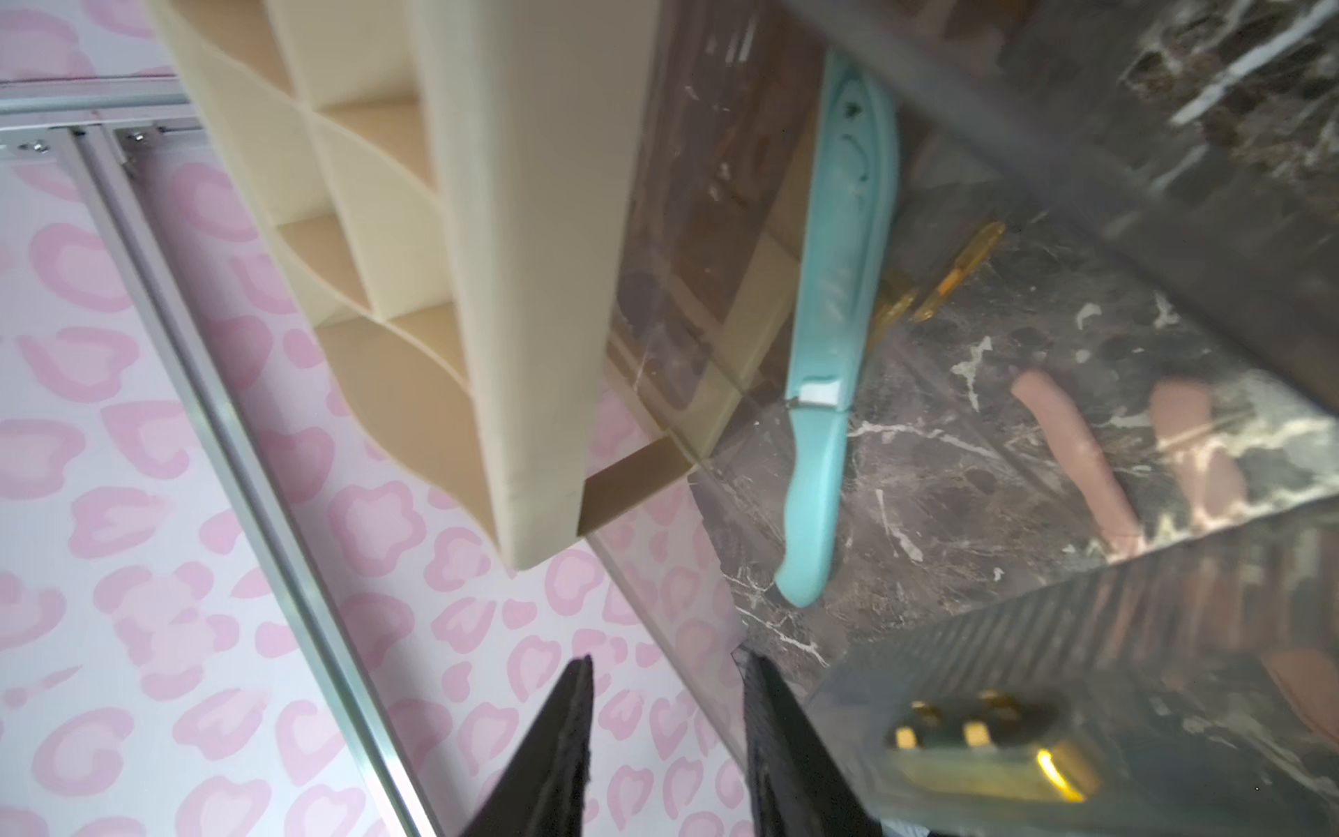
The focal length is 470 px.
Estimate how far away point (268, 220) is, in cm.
14.5
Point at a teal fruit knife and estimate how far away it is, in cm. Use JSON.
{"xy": [853, 190], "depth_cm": 10.9}
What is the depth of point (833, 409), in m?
0.14
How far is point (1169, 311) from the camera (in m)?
0.20
